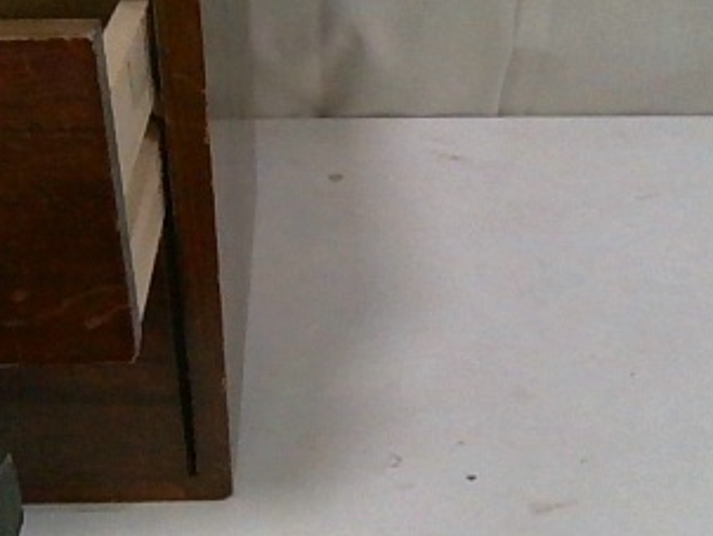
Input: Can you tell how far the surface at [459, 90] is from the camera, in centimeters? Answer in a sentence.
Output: From the viewpoint of this photo, the surface at [459, 90] is 63.9 centimeters away.
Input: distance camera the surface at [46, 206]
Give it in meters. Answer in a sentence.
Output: Seen from the camera, the surface at [46, 206] lies at a depth of 0.197 meters.
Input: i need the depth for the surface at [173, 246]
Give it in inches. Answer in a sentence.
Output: The surface at [173, 246] lies at roughly 11.0 inches from the camera.
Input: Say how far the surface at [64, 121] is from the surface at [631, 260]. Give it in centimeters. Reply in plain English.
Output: Straight-line distance, the surface at [64, 121] to the surface at [631, 260]: 37.9 centimeters.
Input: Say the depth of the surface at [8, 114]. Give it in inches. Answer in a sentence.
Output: The camera is separated from the surface at [8, 114] by 7.3 inches.
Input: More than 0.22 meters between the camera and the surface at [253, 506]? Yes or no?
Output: yes
